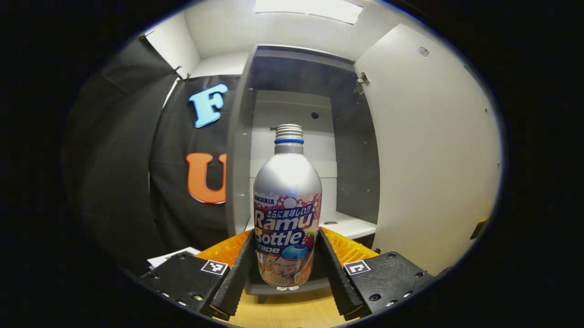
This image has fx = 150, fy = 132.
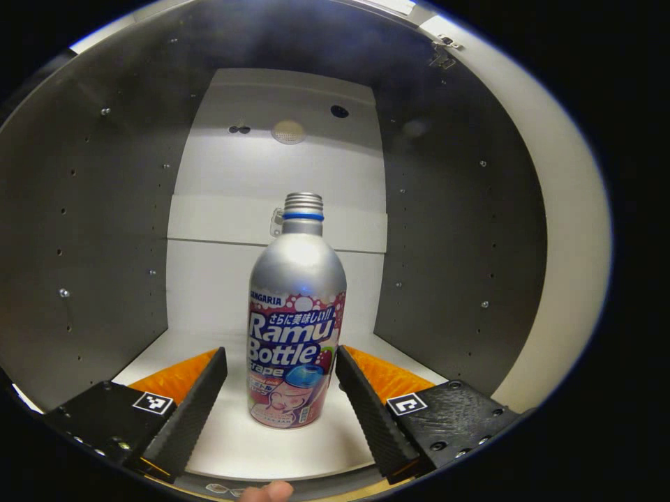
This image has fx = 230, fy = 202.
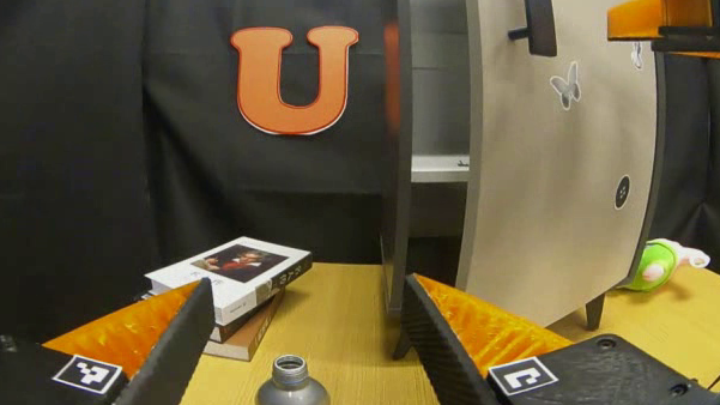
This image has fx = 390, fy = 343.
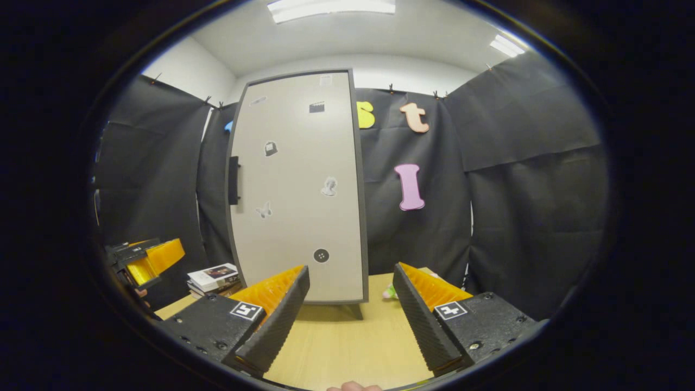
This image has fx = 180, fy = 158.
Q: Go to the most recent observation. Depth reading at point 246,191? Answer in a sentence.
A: It's roughly 416 mm from the lens.
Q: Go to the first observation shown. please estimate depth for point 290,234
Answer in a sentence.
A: Its depth is about 100 mm.
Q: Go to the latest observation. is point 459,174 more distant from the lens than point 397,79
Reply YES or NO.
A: NO
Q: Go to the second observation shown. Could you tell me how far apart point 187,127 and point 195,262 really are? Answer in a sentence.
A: It comes to 252 mm.
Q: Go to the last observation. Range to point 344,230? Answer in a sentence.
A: That's 421 mm.
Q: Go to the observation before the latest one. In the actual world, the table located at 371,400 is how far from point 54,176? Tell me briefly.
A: Looks like 743 mm.
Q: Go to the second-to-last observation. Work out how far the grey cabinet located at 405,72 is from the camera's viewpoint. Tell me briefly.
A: Around 401 mm.
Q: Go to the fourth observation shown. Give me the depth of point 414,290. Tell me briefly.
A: Estimated at 96 mm.
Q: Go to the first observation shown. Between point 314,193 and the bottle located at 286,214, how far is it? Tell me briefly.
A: Approximately 27 mm.
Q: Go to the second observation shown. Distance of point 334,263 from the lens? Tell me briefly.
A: 117 mm from the camera.
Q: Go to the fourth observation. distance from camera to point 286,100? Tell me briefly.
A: Approximately 424 mm.
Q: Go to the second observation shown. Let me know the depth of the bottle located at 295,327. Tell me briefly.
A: Around 102 mm.
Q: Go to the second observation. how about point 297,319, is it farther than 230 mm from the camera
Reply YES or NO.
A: NO
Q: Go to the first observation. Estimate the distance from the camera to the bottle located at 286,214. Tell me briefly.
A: 99 mm, roughly.
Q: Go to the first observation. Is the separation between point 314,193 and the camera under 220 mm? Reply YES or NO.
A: YES
